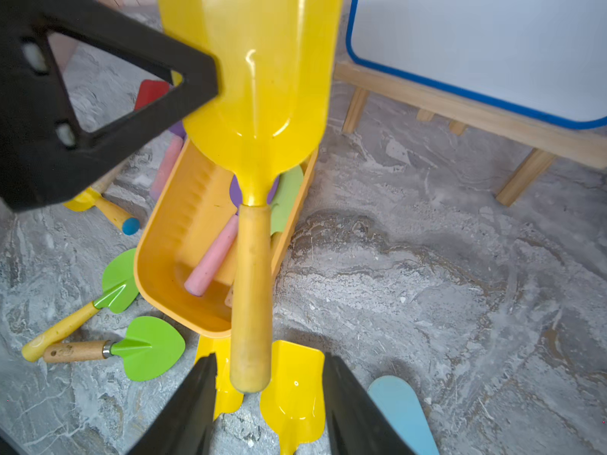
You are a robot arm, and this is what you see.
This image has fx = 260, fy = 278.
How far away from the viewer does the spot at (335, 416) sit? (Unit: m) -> Around 0.082 m.
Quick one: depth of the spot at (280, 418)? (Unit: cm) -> 26.9 cm from the camera.
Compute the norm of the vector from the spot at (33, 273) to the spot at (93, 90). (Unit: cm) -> Looks like 34.0 cm.
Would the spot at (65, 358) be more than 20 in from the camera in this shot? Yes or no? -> No.
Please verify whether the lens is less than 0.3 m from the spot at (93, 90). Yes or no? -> No.
